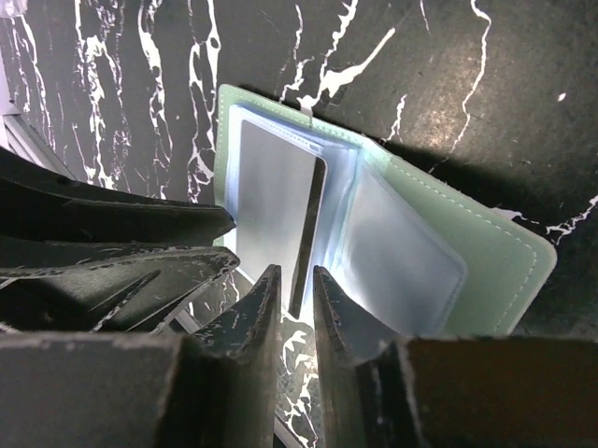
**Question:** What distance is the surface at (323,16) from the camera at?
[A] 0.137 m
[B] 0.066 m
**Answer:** [A] 0.137 m

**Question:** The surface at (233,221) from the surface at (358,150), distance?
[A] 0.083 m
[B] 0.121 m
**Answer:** [A] 0.083 m

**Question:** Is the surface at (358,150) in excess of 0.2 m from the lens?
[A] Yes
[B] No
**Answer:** [B] No

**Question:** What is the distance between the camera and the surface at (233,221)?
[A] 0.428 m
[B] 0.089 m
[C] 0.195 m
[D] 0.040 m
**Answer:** [C] 0.195 m

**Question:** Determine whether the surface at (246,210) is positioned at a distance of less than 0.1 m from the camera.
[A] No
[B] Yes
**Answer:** [A] No

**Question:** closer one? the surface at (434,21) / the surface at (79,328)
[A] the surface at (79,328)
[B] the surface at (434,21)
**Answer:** [B] the surface at (434,21)

